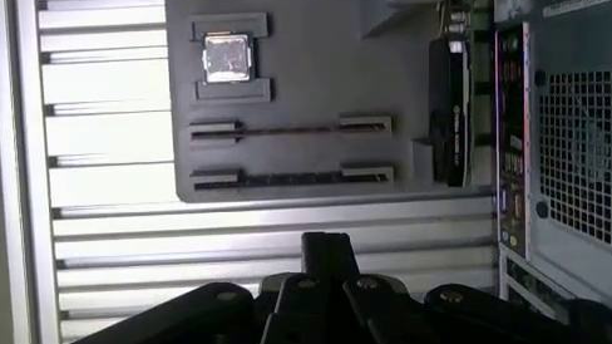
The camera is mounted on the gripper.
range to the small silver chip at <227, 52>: 350 mm
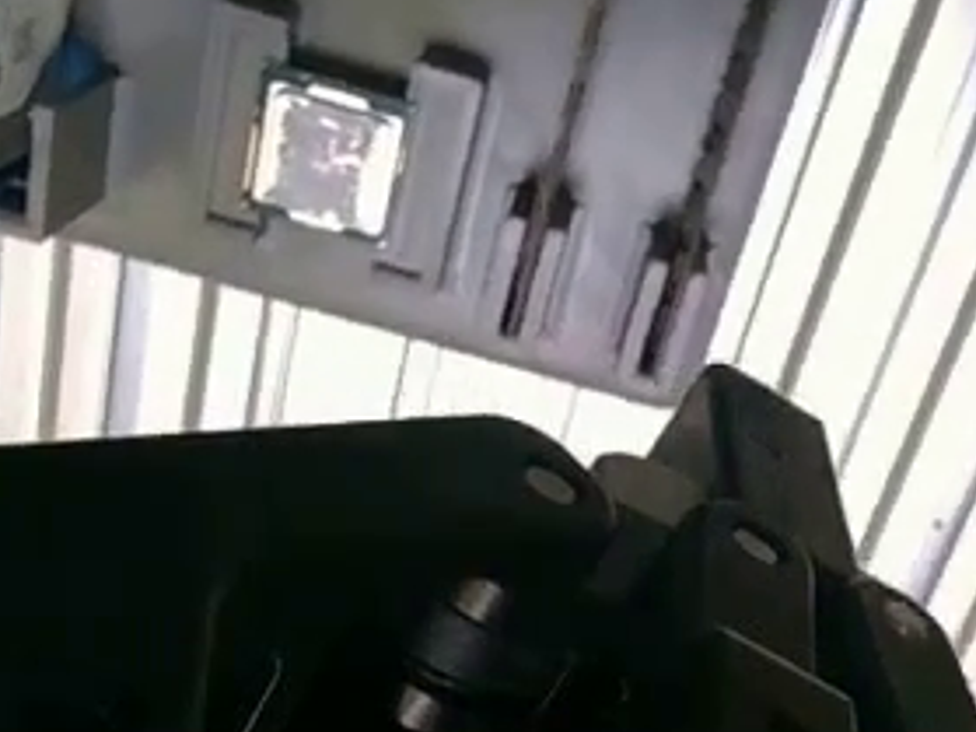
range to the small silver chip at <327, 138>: 329 mm
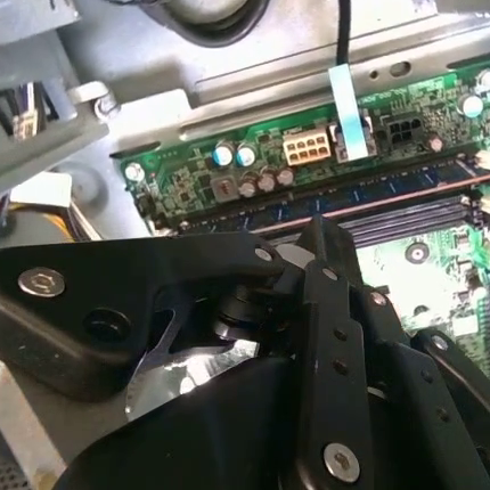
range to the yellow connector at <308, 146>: 188 mm
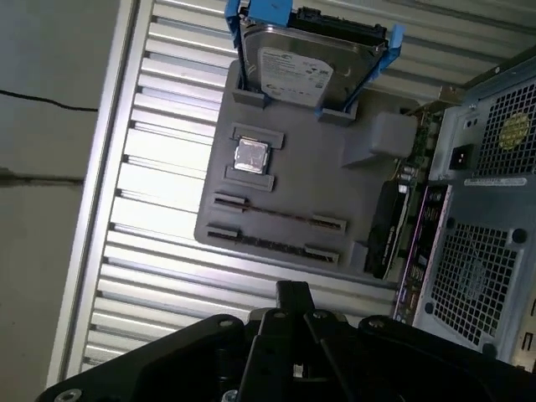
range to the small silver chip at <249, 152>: 349 mm
